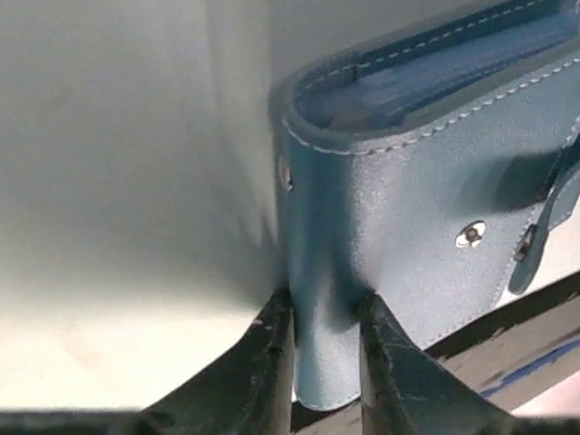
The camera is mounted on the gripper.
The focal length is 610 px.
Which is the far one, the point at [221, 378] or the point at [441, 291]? point at [441, 291]
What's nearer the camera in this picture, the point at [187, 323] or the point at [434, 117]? point at [434, 117]
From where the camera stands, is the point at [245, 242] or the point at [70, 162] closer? point at [70, 162]
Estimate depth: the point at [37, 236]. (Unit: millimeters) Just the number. 99
